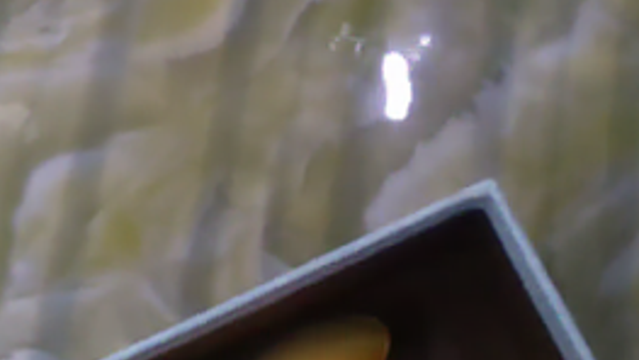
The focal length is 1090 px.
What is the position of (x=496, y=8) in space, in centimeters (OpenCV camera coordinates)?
(5.4, -5.2, 33.6)

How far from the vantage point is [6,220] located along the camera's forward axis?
323 millimetres

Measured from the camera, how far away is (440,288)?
0.283 m

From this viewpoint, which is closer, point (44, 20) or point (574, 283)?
point (574, 283)

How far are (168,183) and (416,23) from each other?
90mm

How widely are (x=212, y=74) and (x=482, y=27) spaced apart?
0.083 m

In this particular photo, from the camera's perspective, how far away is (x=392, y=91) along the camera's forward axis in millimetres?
330

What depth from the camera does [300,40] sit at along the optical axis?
0.335 m

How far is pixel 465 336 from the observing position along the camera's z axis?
28.9 centimetres

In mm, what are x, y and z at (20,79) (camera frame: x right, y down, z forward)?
(-92, -31, 333)

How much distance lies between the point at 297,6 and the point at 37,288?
0.115 metres

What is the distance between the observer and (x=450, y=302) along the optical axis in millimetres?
285

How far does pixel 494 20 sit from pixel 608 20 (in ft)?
0.111

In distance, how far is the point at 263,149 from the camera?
32.7 cm

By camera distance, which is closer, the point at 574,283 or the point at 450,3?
the point at 574,283

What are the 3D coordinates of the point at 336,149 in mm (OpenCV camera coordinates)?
(5, -9, 326)

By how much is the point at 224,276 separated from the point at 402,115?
0.233ft

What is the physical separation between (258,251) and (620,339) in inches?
4.13

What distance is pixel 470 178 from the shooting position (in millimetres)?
323

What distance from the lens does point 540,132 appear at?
0.326 meters
